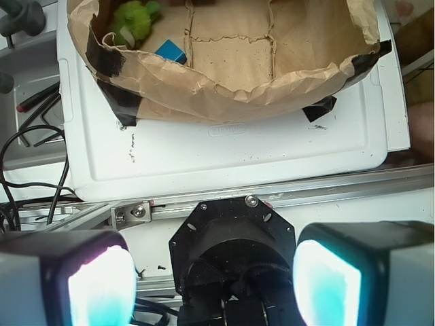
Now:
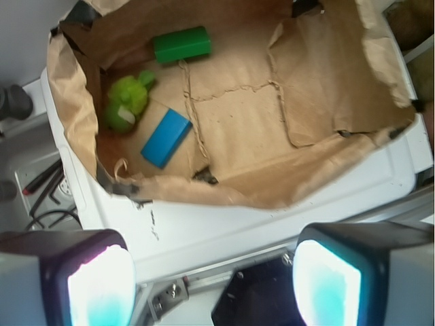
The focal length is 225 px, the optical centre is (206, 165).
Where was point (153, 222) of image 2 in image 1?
[132, 145]
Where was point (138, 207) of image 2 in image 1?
[122, 128]
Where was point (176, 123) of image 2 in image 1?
[171, 54]
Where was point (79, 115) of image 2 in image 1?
[85, 2]
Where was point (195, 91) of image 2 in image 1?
[195, 31]
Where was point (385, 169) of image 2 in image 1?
[358, 137]
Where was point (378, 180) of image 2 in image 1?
[349, 146]
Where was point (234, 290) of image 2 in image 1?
[194, 220]
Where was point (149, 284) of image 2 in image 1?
[117, 201]
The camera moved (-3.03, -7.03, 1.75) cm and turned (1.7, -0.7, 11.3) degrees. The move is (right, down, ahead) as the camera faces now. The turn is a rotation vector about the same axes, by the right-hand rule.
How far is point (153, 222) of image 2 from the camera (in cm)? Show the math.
Match in image 1: (132, 145)
Lens distortion: small
Without the rotation = (132, 145) rotated by (-1.7, 0.7, -11.3) degrees = (133, 166)
Shift in y = 166 - 222 = -56 px
Pixels from centre = 166 - 165 = 1 px
Depth = (focal length × move down - pixels from centre × move ahead) / shift = (225 × (-7.03) - 1 × 1.75) / (-56) = (-1581.75 - 1.75) / (-56) = -1583.5 / (-56) = 28.3 cm
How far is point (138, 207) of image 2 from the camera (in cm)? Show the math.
Match in image 1: (122, 128)
Lens distortion: small
Without the rotation = (122, 128) rotated by (-1.7, 0.7, -11.3) degrees = (120, 152)
Shift in y = 152 - 207 = -55 px
Pixels from centre = 152 - 165 = -13 px
Depth = (focal length × move down - pixels from centre × move ahead) / shift = (225 × (-7.03) - (-13) × 1.75) / (-55) = (-1581.75 - (-22.75)) / (-55) = -1559 / (-55) = 28.3 cm
